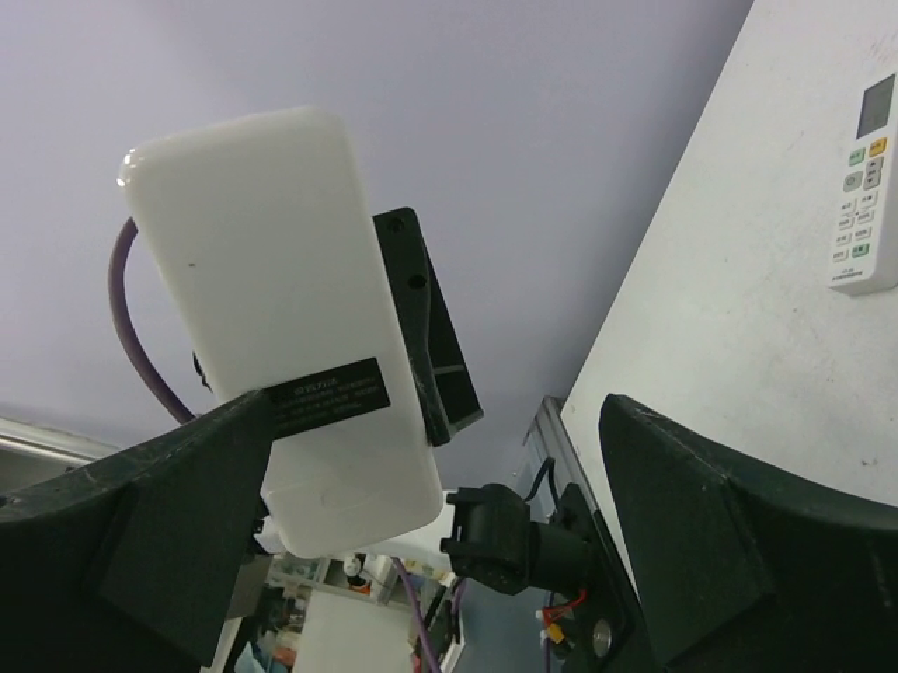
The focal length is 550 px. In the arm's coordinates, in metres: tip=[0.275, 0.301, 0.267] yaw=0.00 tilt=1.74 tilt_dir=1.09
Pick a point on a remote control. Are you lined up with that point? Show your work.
Remote control: at (865, 232)
Going straight down, the gripper lands at: (435, 404)
Offset right in the picture ≈ 0.100 m
Offset up in the picture ≈ 0.199 m
Picture right, in the arm's axes = (cos(yaw), sin(yaw)) = (cos(0.00), sin(0.00)) = (1.000, 0.000)
Picture up, in the arm's axes = (-sin(yaw), cos(yaw)) = (0.000, 1.000)
Move = offset right · picture right + offset up · picture up = 0.100 · (1.000, 0.000) + 0.199 · (0.000, 1.000) = (0.100, 0.199) m
Goal = tip + move = (0.275, 0.301) + (0.100, 0.199) = (0.375, 0.500) m
Length of the move = √(0.100² + 0.199²) = 0.223 m
Lined up (within 0.02 m)? 0.223 ≥ 0.02, so no
